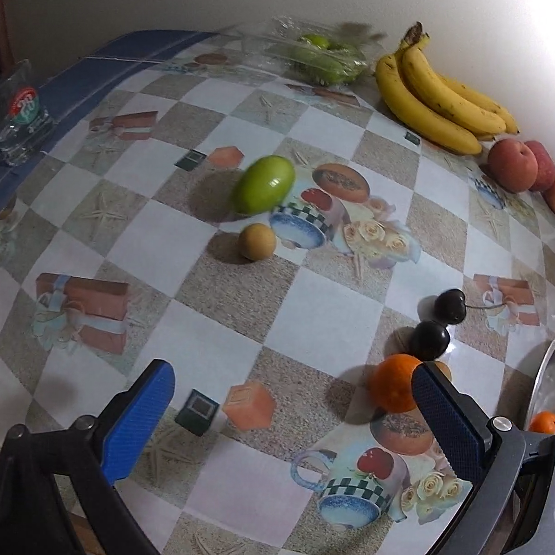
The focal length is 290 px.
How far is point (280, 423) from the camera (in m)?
0.15
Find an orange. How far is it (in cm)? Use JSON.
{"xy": [390, 384], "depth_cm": 14.7}
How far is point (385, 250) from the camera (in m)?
0.21
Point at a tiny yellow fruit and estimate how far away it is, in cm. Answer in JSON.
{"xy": [256, 243], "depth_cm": 17.9}
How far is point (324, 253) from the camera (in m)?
0.21
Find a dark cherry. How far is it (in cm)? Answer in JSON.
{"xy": [429, 339], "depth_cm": 16.7}
